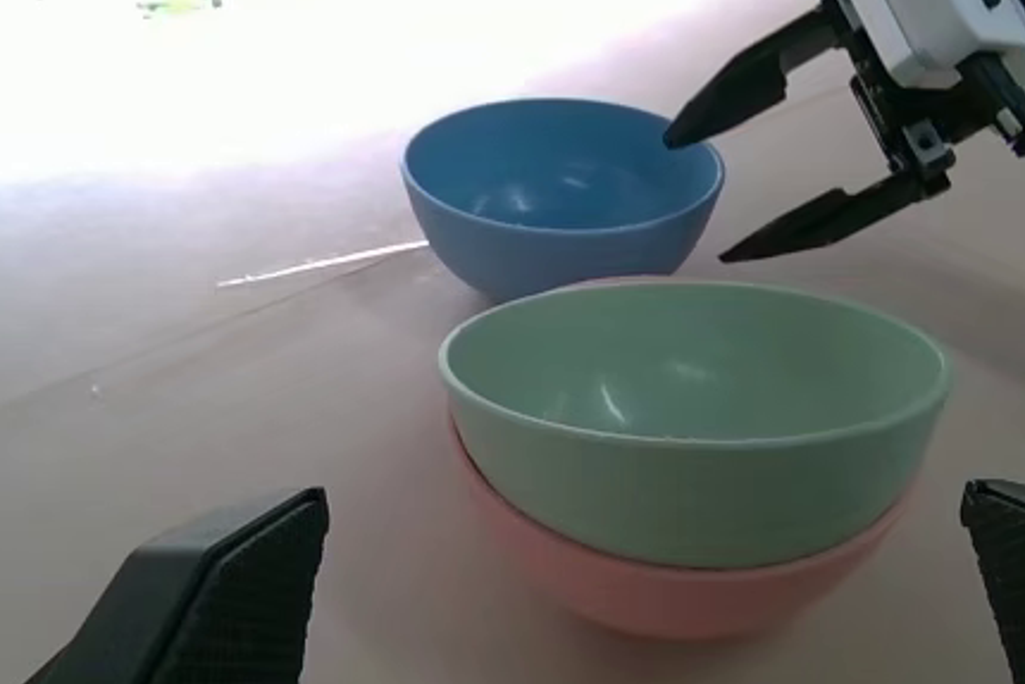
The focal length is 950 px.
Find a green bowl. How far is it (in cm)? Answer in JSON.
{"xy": [778, 451], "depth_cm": 18.6}
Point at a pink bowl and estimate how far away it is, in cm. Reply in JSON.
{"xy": [654, 601], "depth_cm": 21.5}
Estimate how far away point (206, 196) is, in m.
0.47
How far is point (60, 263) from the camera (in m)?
0.41
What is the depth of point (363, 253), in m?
0.43
